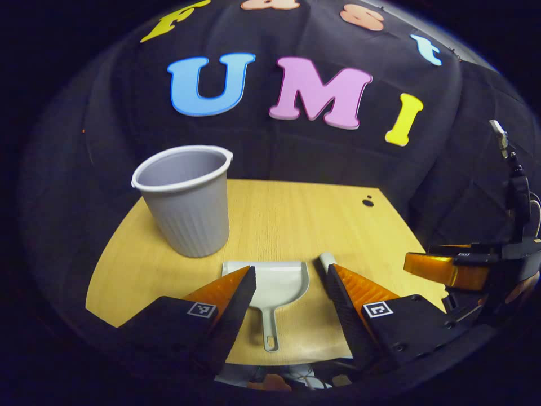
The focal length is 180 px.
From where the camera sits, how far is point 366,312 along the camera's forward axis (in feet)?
0.196

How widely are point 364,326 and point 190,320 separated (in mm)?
77

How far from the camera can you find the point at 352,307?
7.2cm

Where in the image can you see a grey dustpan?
(274,282)

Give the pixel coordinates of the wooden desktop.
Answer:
(288, 220)

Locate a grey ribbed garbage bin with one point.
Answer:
(186, 199)

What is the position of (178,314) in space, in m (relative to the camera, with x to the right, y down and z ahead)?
(-0.045, 0.058, 0.061)

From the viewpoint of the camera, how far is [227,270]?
0.941 feet

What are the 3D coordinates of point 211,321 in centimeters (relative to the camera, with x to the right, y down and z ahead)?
(-2.8, 5.9, 6.0)

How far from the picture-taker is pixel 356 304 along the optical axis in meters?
0.074

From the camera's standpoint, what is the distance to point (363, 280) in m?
0.098

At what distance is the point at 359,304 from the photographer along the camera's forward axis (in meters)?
0.072

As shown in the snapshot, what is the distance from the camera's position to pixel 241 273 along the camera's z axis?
5.16 inches

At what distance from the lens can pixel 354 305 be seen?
73 millimetres
